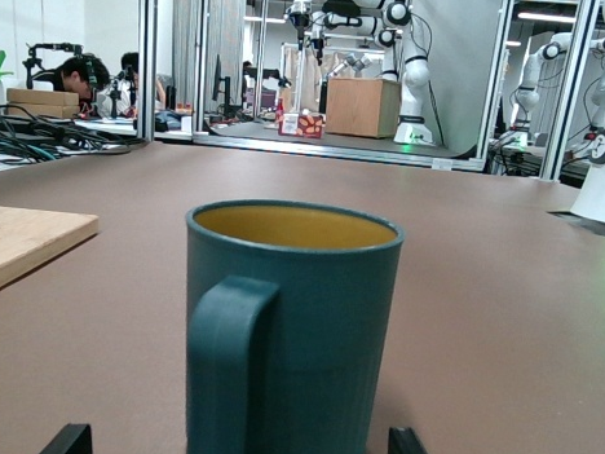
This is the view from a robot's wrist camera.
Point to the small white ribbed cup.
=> small white ribbed cup not found
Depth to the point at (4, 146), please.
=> 940 mm
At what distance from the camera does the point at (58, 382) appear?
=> 229 mm
